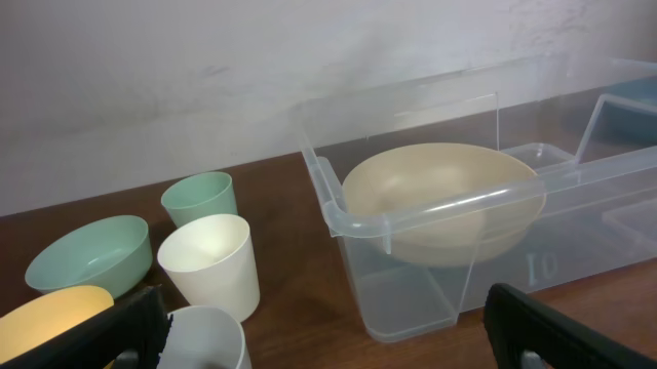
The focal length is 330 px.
(1) fingertips to the pale green bowl @ <101, 256> under 700 mm?
Solution: Yes
